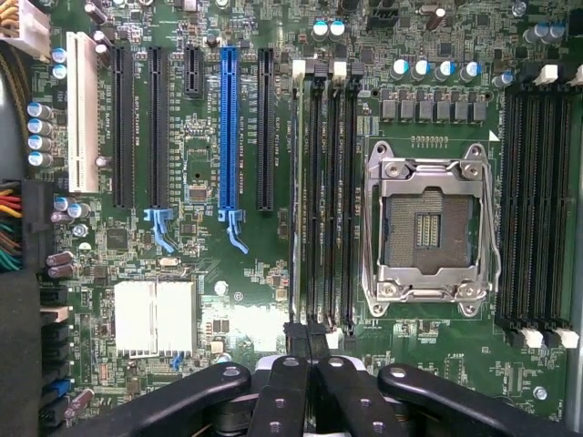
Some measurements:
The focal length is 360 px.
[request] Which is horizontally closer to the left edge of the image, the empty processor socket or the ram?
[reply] the ram
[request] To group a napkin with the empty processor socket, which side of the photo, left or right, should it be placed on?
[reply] right
